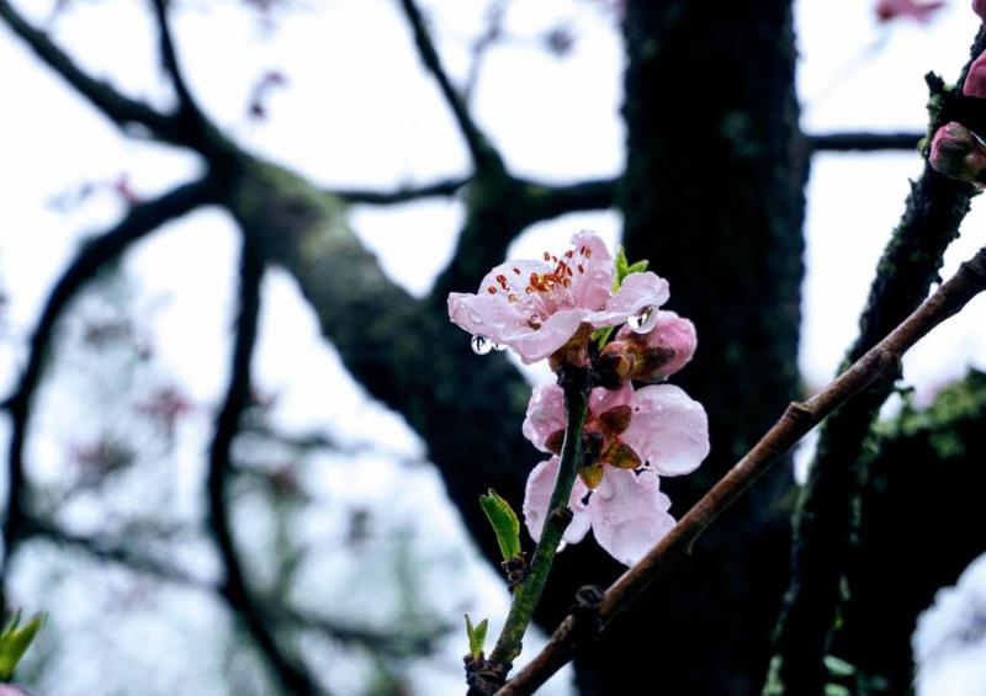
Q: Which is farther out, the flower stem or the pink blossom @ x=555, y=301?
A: The pink blossom
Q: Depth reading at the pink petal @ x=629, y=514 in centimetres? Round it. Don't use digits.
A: Twenty-six centimetres
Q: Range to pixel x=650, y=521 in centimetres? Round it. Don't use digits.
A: Twenty-five centimetres
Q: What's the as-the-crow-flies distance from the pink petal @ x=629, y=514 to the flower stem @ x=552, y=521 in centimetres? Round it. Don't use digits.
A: Four centimetres
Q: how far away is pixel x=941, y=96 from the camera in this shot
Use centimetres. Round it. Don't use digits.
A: Twenty-five centimetres
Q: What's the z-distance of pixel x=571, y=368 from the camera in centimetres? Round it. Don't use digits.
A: Twenty-four centimetres
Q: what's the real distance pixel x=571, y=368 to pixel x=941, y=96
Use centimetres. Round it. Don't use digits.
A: Eight centimetres
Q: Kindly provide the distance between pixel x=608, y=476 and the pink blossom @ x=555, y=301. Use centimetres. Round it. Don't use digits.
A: Three centimetres
